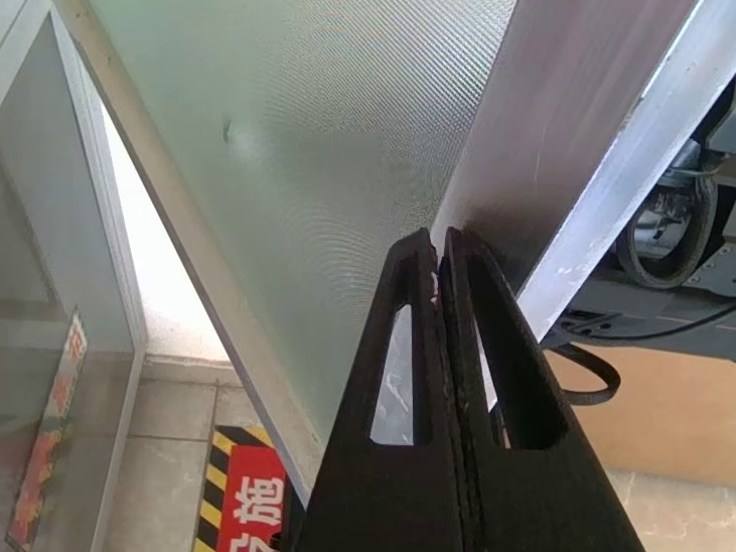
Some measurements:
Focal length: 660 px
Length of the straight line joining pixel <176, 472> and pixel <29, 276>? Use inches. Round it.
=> about 40 inches
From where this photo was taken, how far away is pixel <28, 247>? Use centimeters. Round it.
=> about 70 centimeters
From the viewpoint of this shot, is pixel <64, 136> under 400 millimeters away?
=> nope
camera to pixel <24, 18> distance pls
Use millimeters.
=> about 633 millimeters
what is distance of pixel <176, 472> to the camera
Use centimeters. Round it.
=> about 159 centimeters
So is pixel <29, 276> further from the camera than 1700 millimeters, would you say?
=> nope
